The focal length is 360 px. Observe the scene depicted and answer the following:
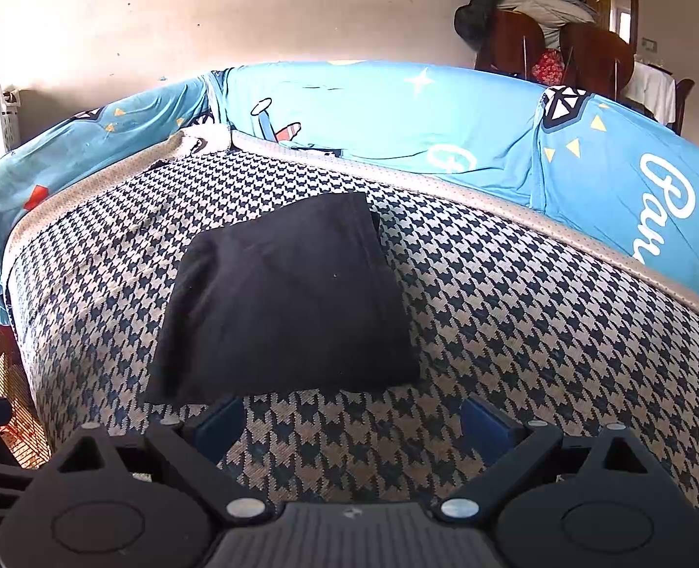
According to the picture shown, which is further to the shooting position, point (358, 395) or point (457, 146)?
point (457, 146)

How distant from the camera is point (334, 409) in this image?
0.238 metres

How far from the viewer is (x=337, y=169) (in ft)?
1.821

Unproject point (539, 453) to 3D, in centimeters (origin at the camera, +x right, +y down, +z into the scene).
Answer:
(4.2, 3.6, 6.6)

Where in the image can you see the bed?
[519,318]

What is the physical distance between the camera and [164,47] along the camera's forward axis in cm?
83.3

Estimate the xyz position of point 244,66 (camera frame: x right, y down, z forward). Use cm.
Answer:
(-23.4, -49.4, 69.4)

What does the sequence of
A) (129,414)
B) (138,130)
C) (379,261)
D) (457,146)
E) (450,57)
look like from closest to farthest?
(129,414) → (379,261) → (457,146) → (138,130) → (450,57)

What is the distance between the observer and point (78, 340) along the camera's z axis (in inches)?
11.70

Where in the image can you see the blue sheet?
[662,205]

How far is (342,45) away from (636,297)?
1.332 meters

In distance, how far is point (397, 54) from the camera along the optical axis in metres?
1.347

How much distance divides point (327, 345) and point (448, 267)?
0.505 ft

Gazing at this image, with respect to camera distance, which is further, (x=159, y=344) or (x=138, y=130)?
(x=138, y=130)

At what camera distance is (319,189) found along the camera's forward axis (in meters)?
0.506

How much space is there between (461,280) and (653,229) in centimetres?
26.4

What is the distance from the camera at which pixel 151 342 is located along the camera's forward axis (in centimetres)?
29.4

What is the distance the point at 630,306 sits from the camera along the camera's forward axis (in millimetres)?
284

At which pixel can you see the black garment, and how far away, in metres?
(285, 298), 0.291 metres

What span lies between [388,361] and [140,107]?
71.8cm
